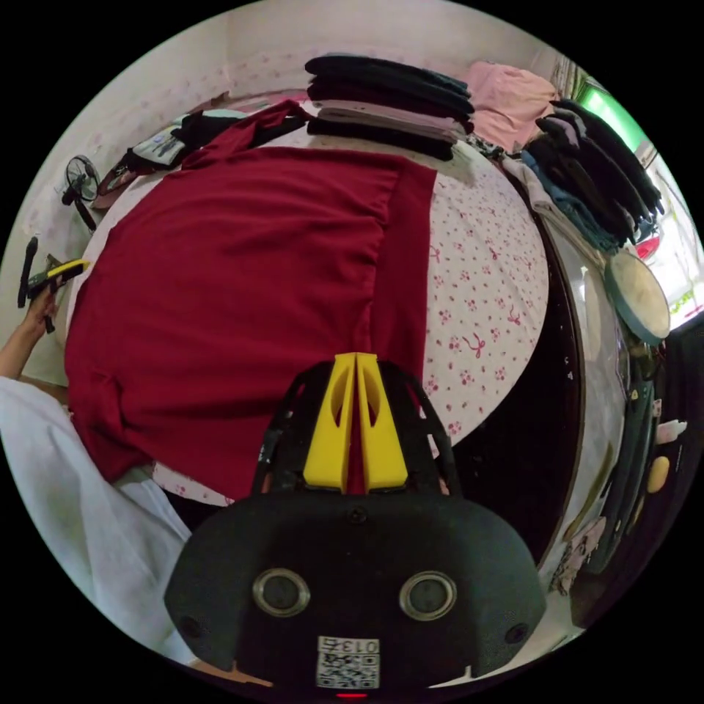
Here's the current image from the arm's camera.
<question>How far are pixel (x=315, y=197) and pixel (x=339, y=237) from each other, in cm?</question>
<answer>10.7cm</answer>
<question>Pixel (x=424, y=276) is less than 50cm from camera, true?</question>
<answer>Yes</answer>
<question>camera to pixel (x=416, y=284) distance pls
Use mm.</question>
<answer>214mm</answer>
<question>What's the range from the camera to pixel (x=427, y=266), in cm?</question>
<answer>22.5cm</answer>
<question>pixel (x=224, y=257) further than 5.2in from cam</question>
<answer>Yes</answer>
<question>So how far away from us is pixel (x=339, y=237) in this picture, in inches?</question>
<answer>8.4in</answer>
